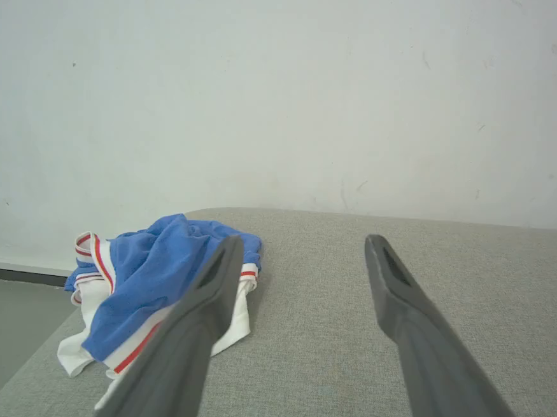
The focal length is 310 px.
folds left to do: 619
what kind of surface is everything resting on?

a flat grey textured surface

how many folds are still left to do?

there are 619 folds left to do.

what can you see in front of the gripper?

there's a crumpled blue and white cloth with red stripes on a grey surface, with a pale wall behind it.

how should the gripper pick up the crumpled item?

pinch a raised fold of the fabric gently and lift it slowly so it doesn't snag or slip.

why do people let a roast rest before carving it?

resting lets the juices settle back into the meat so it stays moist when you cut it.

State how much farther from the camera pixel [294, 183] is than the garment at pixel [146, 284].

36.1 cm

